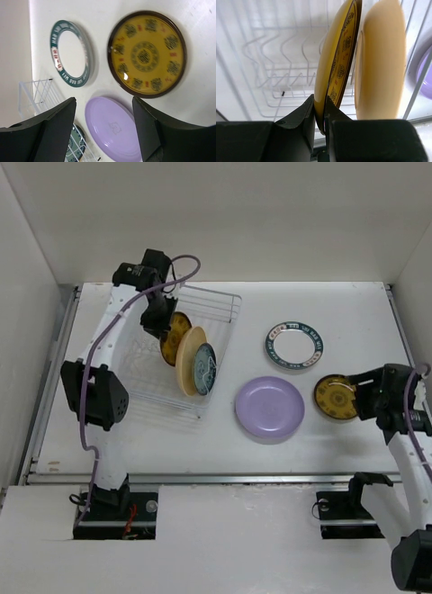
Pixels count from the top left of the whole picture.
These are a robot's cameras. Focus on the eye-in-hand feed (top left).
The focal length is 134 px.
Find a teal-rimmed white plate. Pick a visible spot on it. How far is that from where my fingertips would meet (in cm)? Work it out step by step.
Where the fingertips would meet: pixel (104, 99), depth ≈ 14.9 cm
Teal-rimmed white plate: pixel (71, 57), depth ≈ 37.5 cm
Forward = object depth − fingertip depth = 37.5 − 14.9 = 22.6 cm
Right of the fingertips ≈ -10.1 cm
Down from the fingertips ≈ -8.8 cm
Total distance = √(forward² + right² + down²) = √(22.6² + (-10.1)² + (-8.8)²) = 26.3 cm
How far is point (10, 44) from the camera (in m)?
0.52
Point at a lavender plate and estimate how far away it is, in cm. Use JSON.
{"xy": [113, 128], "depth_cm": 36.6}
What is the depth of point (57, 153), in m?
0.10
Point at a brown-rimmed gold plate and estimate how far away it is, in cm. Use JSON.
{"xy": [146, 54], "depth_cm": 22.9}
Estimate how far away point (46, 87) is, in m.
0.61
